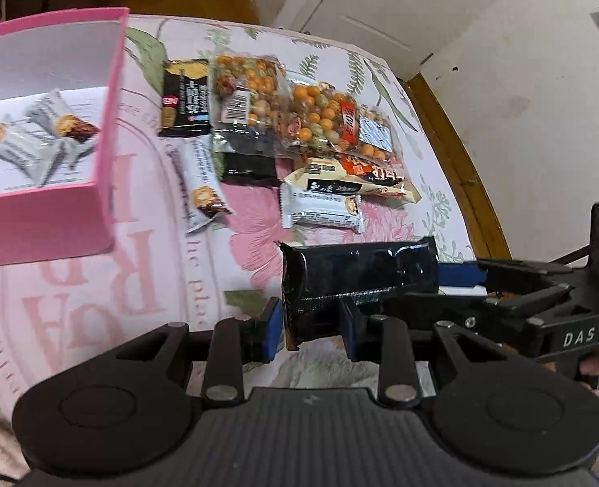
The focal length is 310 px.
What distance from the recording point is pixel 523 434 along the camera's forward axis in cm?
3.8

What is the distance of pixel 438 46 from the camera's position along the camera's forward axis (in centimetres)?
139.1

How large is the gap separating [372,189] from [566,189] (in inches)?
53.49

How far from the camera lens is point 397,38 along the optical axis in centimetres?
131.5

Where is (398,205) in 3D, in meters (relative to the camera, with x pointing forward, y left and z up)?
(0.406, -0.136, 0.052)

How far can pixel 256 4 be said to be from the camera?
120.0 cm

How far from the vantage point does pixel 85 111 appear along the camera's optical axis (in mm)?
246

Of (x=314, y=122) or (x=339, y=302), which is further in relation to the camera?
(x=314, y=122)

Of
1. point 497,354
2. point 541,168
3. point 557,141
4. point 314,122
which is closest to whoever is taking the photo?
point 497,354

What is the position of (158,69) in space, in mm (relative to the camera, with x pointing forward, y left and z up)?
(307, 178, 214)

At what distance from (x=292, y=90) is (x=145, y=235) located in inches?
8.92

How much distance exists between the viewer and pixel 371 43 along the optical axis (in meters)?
1.335

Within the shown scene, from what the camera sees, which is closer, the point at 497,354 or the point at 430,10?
the point at 497,354

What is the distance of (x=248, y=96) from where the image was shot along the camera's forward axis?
308mm

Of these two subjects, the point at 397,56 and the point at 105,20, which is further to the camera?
the point at 397,56

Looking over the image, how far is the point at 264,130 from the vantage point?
313mm

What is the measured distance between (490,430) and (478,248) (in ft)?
5.288

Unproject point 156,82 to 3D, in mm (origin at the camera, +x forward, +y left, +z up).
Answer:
(301, 173, 191)

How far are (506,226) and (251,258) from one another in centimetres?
154.8

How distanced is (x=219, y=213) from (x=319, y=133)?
13.8cm

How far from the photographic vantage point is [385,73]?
581mm

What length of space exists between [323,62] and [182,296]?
44.6 centimetres

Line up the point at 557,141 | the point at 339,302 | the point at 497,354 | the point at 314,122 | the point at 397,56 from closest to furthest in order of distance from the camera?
the point at 497,354 → the point at 339,302 → the point at 314,122 → the point at 557,141 → the point at 397,56
